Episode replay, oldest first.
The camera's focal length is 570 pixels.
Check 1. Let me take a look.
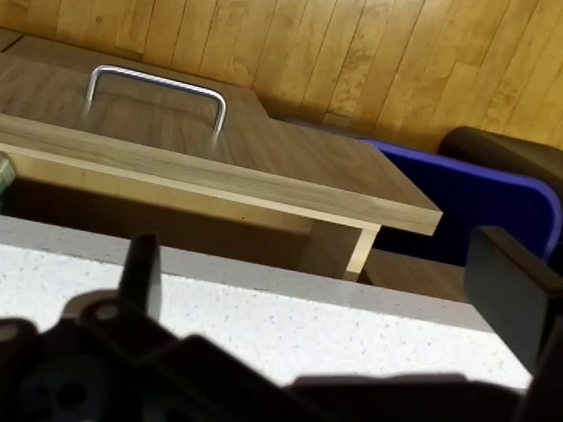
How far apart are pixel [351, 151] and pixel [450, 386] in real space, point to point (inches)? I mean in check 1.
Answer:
16.8
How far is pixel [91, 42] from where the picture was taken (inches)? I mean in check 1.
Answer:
42.6
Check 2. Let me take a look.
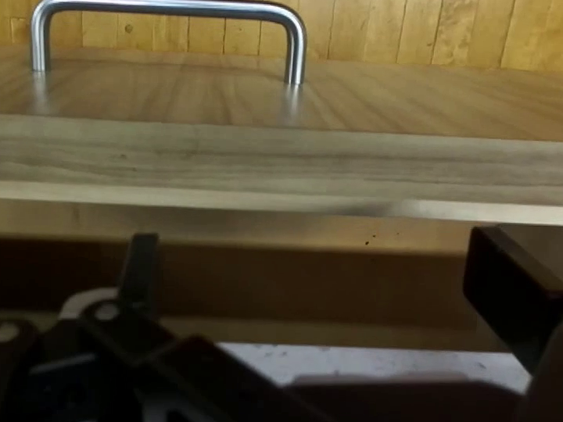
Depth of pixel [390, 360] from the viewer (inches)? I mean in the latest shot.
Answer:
6.9
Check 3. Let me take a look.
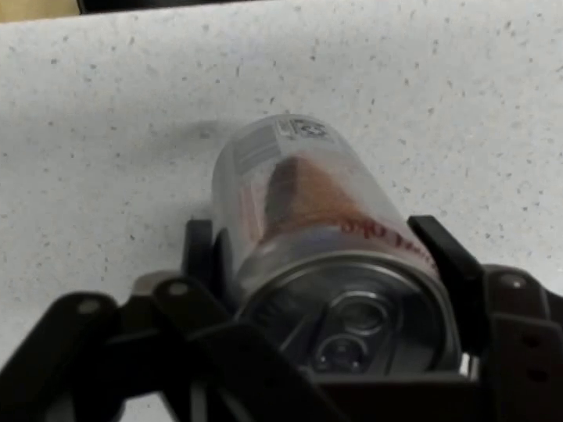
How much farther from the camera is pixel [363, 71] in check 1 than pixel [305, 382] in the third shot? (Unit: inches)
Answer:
44.2
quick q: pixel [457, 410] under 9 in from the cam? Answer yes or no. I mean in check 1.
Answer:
yes
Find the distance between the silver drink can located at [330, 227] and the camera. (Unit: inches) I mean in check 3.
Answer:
5.3
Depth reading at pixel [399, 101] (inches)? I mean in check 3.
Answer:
10.2
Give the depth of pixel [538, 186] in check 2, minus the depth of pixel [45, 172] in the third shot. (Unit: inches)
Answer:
-2.3
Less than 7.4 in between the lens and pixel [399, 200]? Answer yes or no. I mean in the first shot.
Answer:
no
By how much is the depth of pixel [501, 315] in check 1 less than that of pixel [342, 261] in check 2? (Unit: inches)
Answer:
5.4
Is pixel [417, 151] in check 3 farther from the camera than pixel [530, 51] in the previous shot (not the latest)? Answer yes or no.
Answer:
no
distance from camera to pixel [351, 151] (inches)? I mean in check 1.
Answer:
20.4
